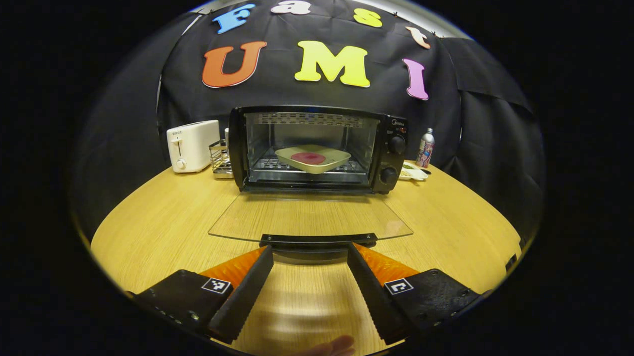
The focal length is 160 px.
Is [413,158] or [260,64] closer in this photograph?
[260,64]

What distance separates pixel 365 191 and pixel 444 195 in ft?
0.876

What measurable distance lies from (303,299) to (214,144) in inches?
15.76

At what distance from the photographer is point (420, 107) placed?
61.0 centimetres

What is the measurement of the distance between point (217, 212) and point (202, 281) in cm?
21.0

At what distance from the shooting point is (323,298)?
12.1cm

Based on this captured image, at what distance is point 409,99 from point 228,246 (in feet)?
2.912

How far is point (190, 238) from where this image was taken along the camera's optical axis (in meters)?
0.166

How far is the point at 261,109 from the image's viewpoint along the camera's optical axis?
0.231m

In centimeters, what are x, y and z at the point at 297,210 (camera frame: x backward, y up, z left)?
(-26.9, -6.4, 3.4)

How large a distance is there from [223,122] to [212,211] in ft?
1.551

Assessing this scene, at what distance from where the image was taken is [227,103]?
1.651ft

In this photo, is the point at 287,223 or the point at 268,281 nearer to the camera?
the point at 268,281

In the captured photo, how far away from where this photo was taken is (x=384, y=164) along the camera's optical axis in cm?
28.7

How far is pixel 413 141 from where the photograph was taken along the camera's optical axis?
68.7cm

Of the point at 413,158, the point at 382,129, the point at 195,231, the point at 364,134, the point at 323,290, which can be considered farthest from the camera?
the point at 413,158

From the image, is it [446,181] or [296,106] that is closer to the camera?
[296,106]

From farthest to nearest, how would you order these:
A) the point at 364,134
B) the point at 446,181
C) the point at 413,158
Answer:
the point at 413,158
the point at 446,181
the point at 364,134

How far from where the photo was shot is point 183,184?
0.999 feet

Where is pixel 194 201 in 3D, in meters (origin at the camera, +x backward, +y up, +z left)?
(-0.253, -0.054, 0.250)

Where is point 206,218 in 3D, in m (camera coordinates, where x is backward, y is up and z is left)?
(-0.216, -0.078, 0.188)

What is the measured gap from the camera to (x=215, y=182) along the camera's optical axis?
0.337 metres

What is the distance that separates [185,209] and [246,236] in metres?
0.156
